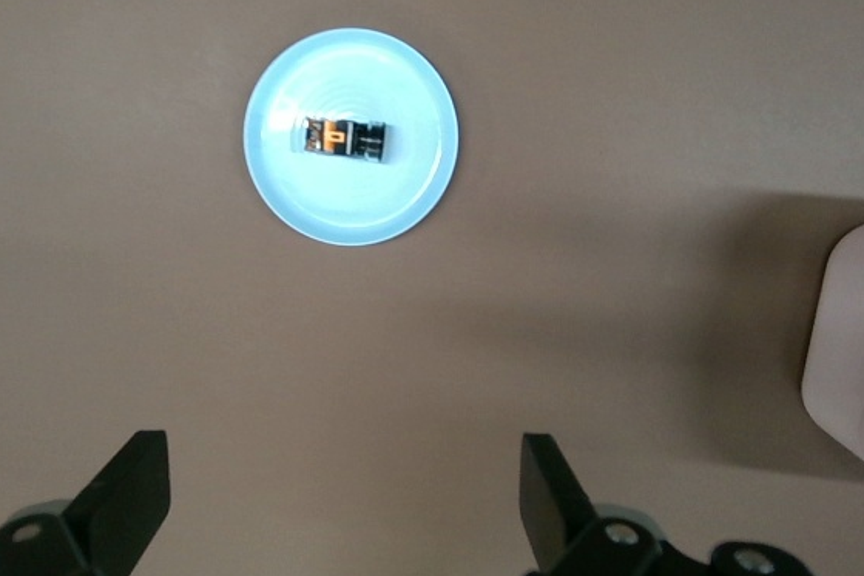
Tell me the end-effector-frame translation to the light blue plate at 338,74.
Left by 2.9cm / up by 17.3cm / forward by 37.2cm.
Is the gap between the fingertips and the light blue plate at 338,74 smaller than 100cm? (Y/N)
Y.
